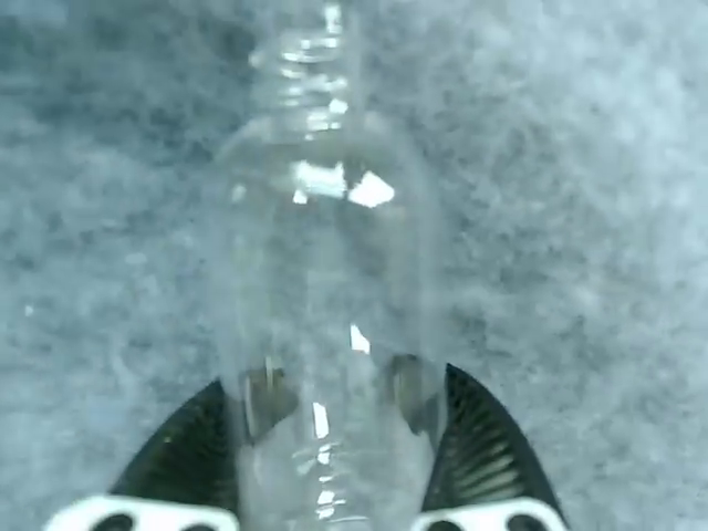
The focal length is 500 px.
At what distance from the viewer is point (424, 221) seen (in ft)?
0.296

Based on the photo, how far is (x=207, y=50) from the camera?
8.5 cm

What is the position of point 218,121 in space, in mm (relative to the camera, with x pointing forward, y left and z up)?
(87, 26, 25)

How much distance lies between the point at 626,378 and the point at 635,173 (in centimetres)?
4.4

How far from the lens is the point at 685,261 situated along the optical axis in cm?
10.4

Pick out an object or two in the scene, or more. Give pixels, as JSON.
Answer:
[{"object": "uncapped bottle", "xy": [322, 256]}]

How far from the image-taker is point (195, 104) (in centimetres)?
8.6

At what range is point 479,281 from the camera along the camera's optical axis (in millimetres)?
99

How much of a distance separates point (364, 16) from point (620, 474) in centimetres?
11.0

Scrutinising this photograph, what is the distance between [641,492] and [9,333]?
0.136 m

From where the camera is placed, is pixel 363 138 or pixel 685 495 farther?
pixel 685 495

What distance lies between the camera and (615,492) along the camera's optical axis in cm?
11.4

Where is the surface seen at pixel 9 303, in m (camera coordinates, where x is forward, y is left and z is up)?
(0.089, 0.064, -0.007)

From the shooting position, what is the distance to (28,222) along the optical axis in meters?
0.087

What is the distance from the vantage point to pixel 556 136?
0.095 metres

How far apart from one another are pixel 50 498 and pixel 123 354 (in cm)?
3.4

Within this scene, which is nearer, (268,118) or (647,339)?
(268,118)
